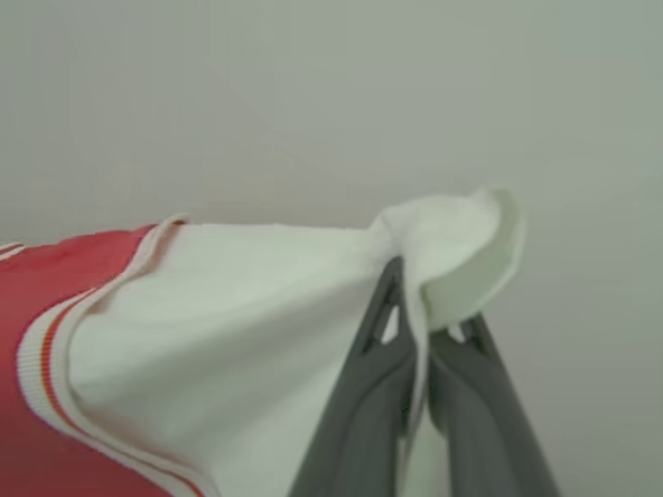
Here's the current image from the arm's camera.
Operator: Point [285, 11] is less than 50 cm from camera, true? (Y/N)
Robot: Y
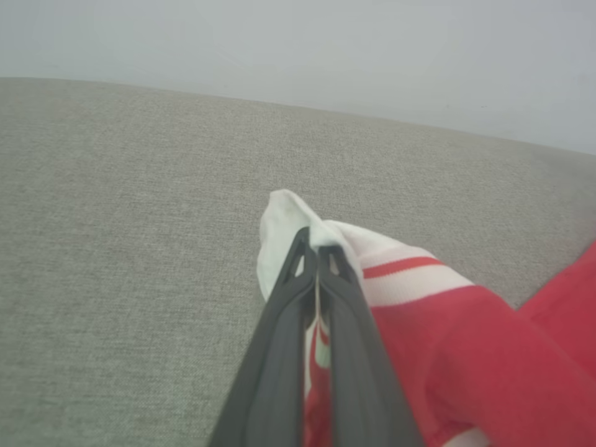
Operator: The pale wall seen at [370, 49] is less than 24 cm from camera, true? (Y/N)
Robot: N
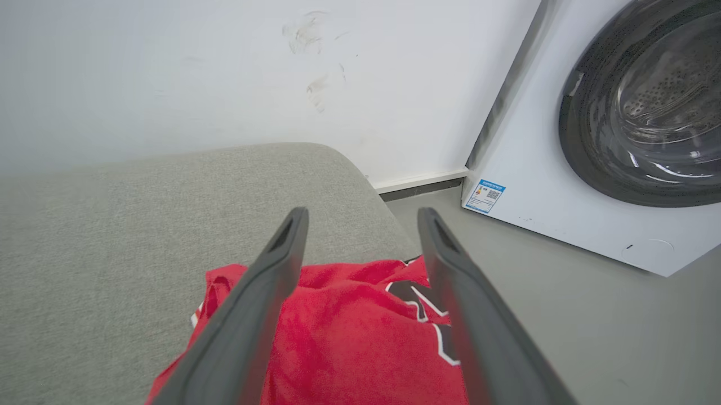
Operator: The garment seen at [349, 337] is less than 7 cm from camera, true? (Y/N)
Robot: N
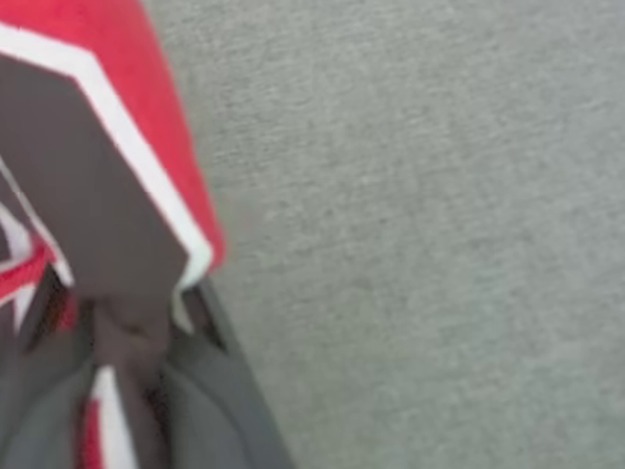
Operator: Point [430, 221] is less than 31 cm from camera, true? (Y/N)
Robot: Y
